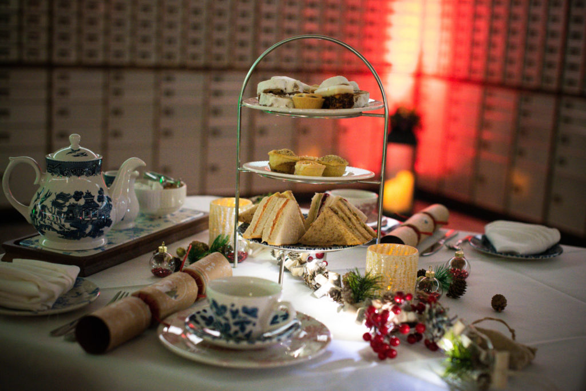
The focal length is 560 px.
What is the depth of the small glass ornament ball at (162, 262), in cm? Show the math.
Edge pixels: (163, 241), (163, 277)
Actual size ≈ 7.6 cm
Apparent size = 277 − 241 = 36 px
Distance = focal length × actual size / apparent size = 560 × 7.6 / 36 = 118.2 cm
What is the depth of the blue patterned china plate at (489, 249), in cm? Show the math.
Edge pixels: (468, 242), (561, 254)
Actual size ≈ 24.7 cm
Apparent size = √((561 − 468)² + (254 − 242)²) = 94 px
Distance = focal length × actual size / apparent size = 560 × 24.7 / 94 = 147.1 cm
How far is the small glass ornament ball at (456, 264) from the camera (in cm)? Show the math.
Edge pixels: (448, 260), (468, 276)
Actual size ≈ 5.7 cm
Apparent size = √((468 − 448)² + (276 − 260)²) = 26 px
Distance = focal length × actual size / apparent size = 560 × 5.7 / 26 = 122.8 cm
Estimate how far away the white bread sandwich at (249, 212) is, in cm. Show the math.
Edge pixels: (257, 203), (248, 224)
Actual size ≈ 5.1 cm
Apparent size = √((257 − 248)² + (224 − 203)²) = 23 px
Distance = focal length × actual size / apparent size = 560 × 5.1 / 23 = 124.2 cm
